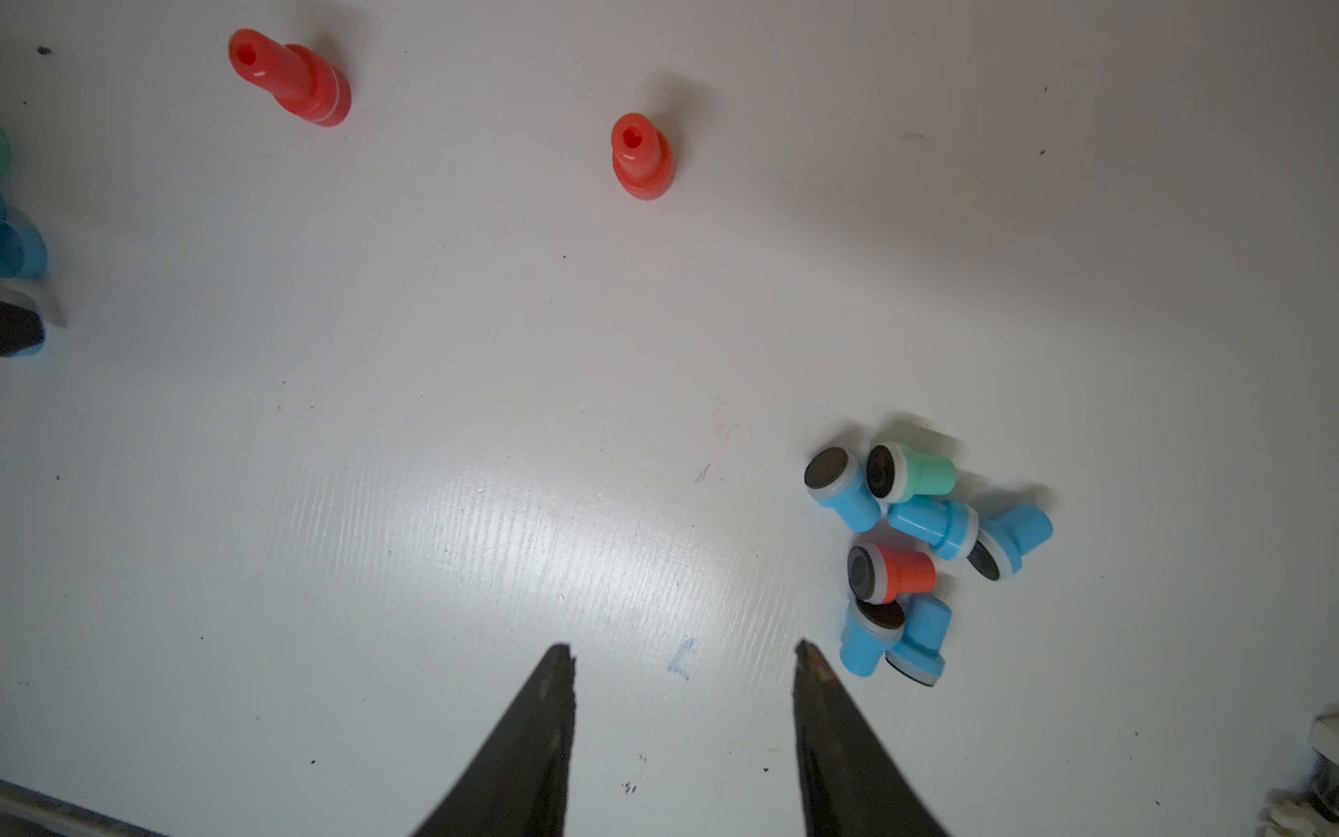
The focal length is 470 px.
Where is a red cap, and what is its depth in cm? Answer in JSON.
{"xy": [644, 158], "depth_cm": 18.6}
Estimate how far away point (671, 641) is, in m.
0.252
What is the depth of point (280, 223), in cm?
22.4
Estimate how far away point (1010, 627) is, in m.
0.244
